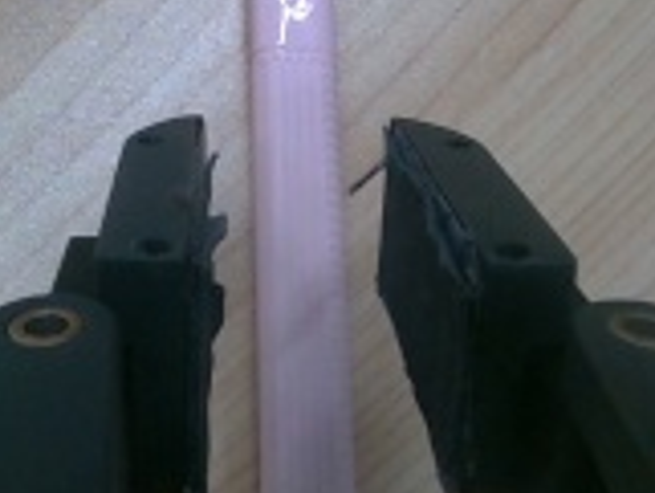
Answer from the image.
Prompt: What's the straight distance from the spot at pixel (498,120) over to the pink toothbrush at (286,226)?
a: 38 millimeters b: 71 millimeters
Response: a: 38 millimeters

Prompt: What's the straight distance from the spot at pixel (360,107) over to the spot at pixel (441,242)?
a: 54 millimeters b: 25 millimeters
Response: a: 54 millimeters

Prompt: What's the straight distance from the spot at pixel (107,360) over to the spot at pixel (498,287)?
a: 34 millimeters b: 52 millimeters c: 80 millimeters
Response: a: 34 millimeters

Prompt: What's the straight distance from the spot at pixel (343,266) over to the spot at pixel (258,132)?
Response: 24 millimeters.

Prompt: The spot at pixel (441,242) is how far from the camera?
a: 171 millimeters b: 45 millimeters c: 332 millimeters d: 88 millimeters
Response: d: 88 millimeters

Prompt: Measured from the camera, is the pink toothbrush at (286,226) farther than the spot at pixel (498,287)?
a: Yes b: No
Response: a: Yes

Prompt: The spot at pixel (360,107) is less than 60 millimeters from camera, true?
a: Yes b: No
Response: b: No

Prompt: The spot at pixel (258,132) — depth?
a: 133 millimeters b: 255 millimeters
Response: a: 133 millimeters

